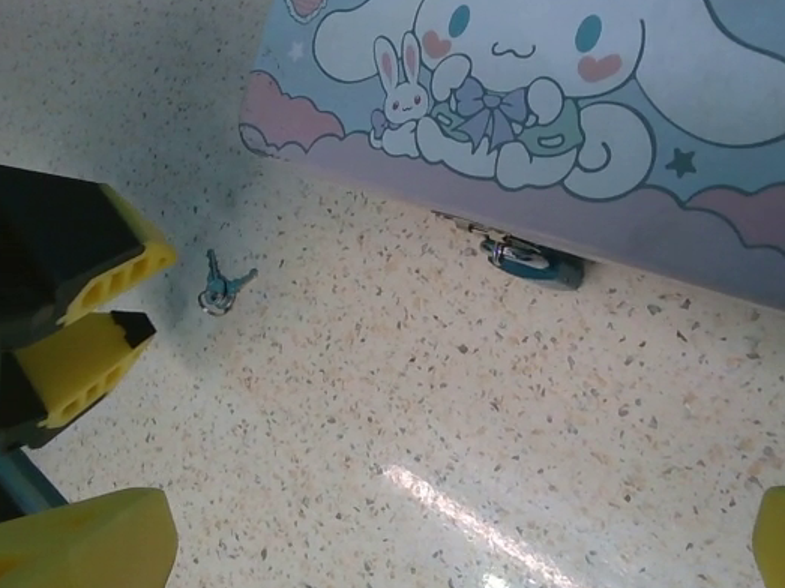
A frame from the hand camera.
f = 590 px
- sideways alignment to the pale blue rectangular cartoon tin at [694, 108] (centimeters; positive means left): -5
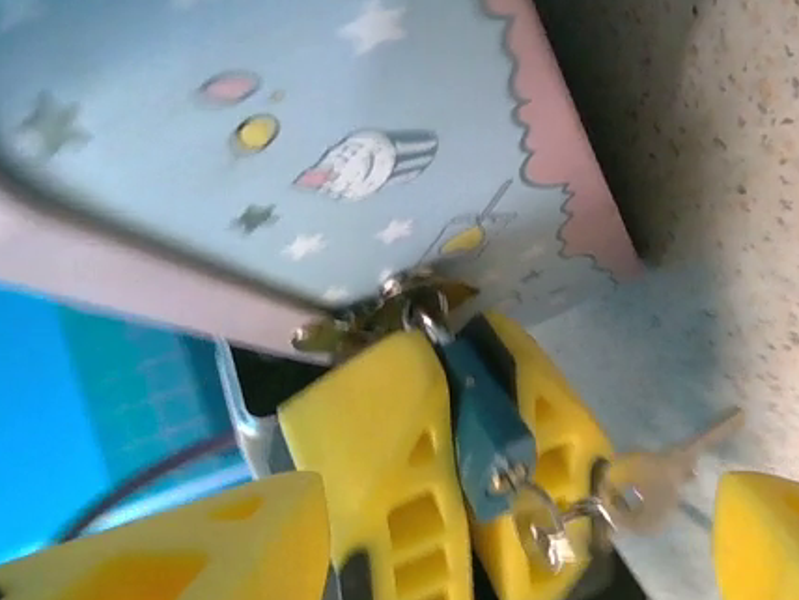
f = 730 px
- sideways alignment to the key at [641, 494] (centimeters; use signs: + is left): -2
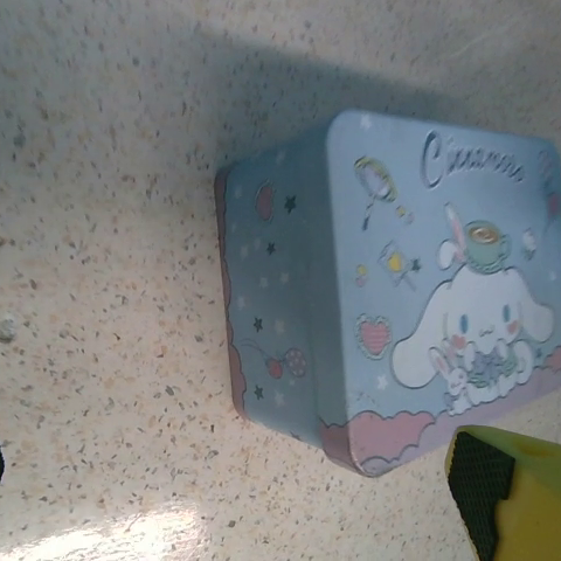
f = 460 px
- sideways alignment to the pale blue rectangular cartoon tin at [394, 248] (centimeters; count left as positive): -6
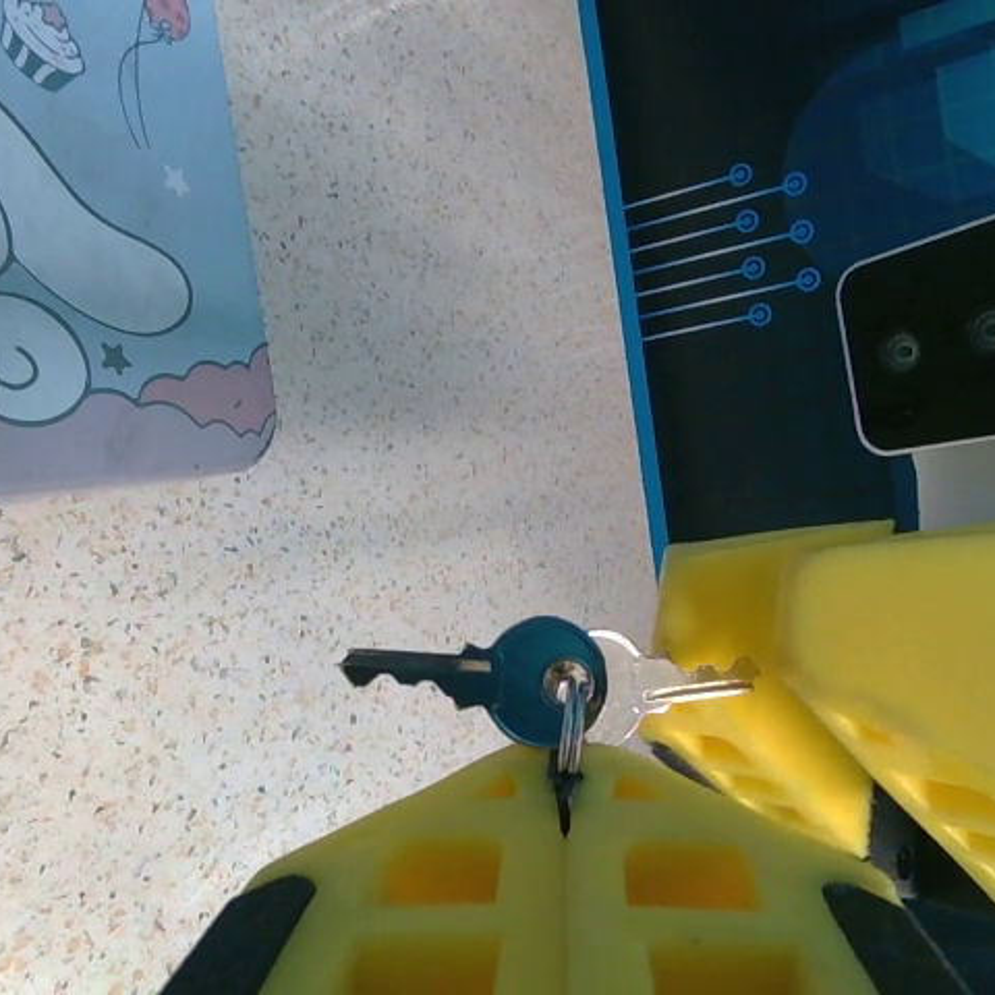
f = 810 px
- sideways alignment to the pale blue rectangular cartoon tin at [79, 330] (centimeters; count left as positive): +8
